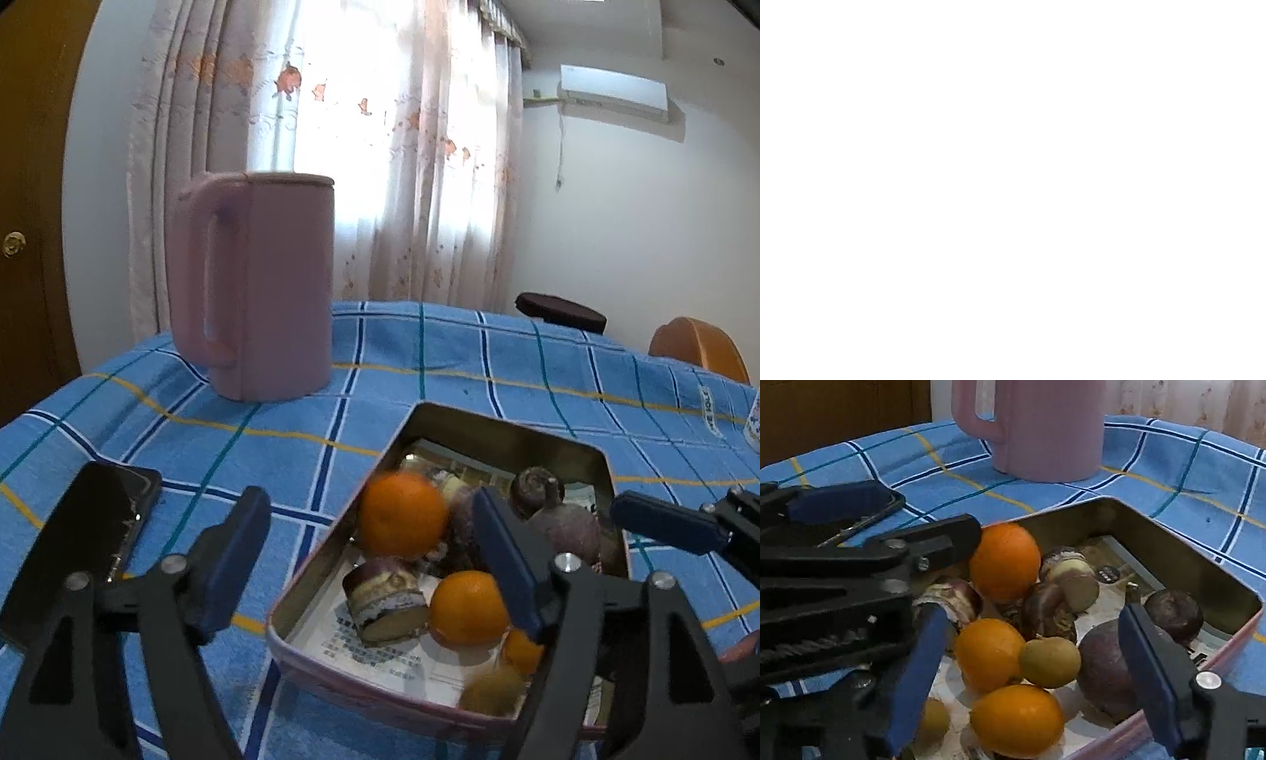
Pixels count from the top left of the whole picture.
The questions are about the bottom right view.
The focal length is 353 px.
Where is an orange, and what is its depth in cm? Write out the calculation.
Pixel: (1006, 560)
Endpoints: (991, 601), (1021, 527)
Size in the image = √((1021 − 991)² + (601 − 527)²) = 80 px
Real size ≈ 4.6 cm
Depth = focal length × real size ÷ size in the image = 353 × 4.6 ÷ 80 = 20.3 cm
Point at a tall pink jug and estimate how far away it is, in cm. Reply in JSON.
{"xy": [1039, 387], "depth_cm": 35.4}
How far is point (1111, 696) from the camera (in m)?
0.138
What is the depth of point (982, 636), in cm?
16.1
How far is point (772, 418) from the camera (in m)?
0.809
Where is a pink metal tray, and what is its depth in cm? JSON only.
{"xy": [1211, 577], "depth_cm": 19.6}
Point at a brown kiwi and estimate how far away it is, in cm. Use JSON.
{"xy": [1050, 661], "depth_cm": 14.2}
